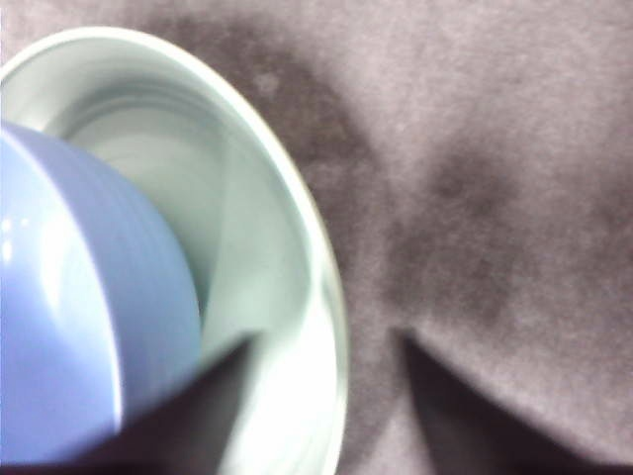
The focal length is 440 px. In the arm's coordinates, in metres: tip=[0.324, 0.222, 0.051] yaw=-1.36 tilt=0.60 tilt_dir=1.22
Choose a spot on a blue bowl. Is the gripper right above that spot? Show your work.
Blue bowl: at (69, 327)
Spot straight below the gripper: (328, 343)
Error right in the picture ≈ -0.115 m
Error up in the picture ≈ -0.011 m, ignoring height (the point only appears above the landing spot because of the viewpoint)
Picture right, in the arm's axes = (cos(yaw), sin(yaw)) = (cos(-1.36), sin(-1.36)) = (0.209, -0.978)
Picture up, in the arm's axes = (-sin(yaw), cos(yaw)) = (0.978, 0.209)
Move = error right · picture right + error up · picture up = -0.115 · (0.209, -0.978) + (-0.011) · (0.978, 0.209) = (-0.035, 0.110) m
Goal = tip + move = (0.324, 0.222) + (-0.035, 0.110) = (0.289, 0.332) m
Distance to move = √((-0.035)² + 0.110²) = 0.115 m
Lined up (within 0.02 m)? 0.115 ≥ 0.02, so no
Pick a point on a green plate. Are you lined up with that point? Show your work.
Green plate: at (267, 228)
Spot straight below the gripper: (328, 343)
Error right in the picture ≈ -0.033 m
Error up in the picture ≈ 0.031 m
Picture right, in the arm's axes = (cos(yaw), sin(yaw)) = (cos(-1.36), sin(-1.36)) = (0.209, -0.978)
Picture up, in the arm's axes = (-sin(yaw), cos(yaw)) = (0.978, 0.209)
Move = error right · picture right + error up · picture up = -0.033 · (0.209, -0.978) + 0.031 · (0.978, 0.209) = (0.023, 0.039) m
Goal = tip + move = (0.324, 0.222) + (0.023, 0.039) = (0.347, 0.261) m
Distance to move = √(0.023² + 0.039²) = 0.045 m
Lined up (within 0.02 m)? 0.045 ≥ 0.02, so no
